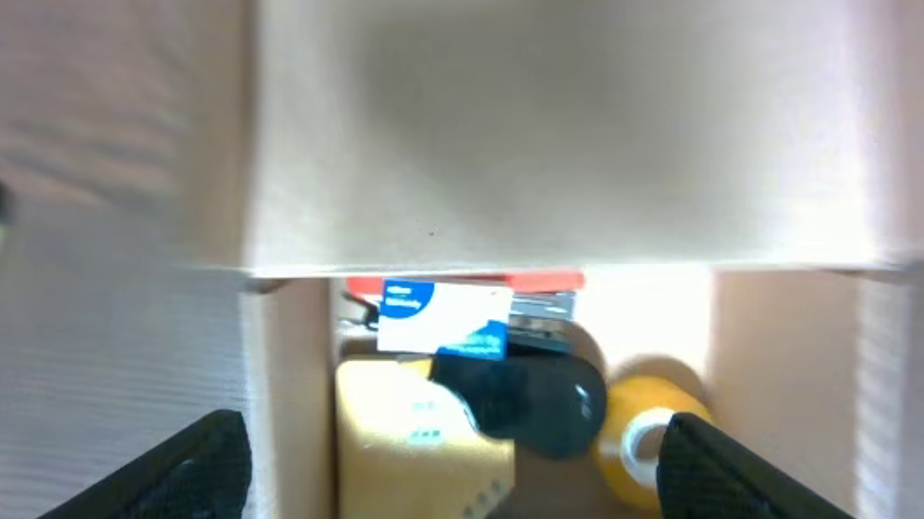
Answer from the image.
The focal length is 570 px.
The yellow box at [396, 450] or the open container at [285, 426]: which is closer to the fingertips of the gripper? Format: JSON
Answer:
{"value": "open container"}
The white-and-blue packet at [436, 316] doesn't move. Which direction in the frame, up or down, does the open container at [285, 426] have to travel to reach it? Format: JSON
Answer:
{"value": "up"}
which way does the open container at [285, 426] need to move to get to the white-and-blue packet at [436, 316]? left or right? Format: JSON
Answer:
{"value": "right"}
